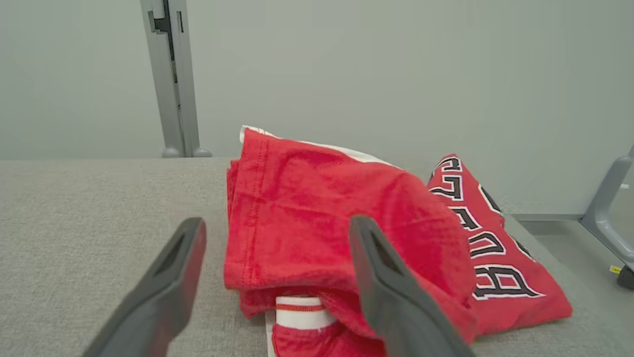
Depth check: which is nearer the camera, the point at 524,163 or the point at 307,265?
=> The point at 307,265.
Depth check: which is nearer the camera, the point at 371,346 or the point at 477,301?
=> The point at 371,346.
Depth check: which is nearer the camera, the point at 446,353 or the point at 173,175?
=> The point at 446,353.
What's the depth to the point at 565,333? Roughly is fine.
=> It's roughly 10 inches from the lens.
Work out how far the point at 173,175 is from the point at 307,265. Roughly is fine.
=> It's about 9 inches.
